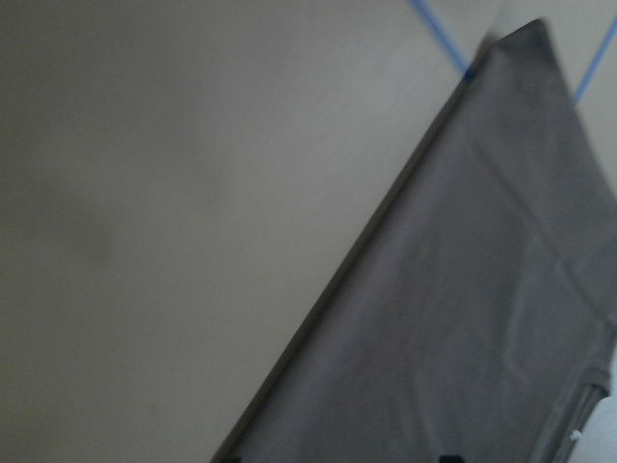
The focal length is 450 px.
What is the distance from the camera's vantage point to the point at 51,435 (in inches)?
8.47

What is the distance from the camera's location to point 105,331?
22.3 centimetres

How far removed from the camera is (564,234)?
416mm

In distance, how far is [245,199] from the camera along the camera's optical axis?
252 millimetres

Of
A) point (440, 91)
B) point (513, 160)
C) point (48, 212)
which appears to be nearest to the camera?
point (48, 212)

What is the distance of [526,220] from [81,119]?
1.130ft

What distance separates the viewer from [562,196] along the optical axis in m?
0.41

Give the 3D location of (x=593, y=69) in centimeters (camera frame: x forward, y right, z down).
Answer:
(41.2, 26.2, -15.2)

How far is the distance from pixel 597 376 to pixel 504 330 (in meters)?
0.18

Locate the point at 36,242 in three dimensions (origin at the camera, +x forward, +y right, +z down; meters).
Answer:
(0.203, -0.124, 0.004)

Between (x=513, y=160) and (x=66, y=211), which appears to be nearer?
(x=66, y=211)

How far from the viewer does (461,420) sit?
0.37 m

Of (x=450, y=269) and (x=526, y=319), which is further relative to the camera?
(x=526, y=319)

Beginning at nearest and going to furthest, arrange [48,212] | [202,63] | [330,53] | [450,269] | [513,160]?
1. [48,212]
2. [202,63]
3. [330,53]
4. [450,269]
5. [513,160]

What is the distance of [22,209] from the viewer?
19.9 centimetres

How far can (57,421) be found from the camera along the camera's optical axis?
0.22m

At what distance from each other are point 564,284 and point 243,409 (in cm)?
32.8

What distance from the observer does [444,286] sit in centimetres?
34.2

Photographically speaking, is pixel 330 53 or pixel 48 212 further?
pixel 330 53

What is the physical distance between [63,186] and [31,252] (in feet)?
0.11

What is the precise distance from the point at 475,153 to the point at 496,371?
189 millimetres

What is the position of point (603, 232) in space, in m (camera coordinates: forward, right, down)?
(0.450, 0.296, -0.001)

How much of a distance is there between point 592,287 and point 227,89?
0.41 meters
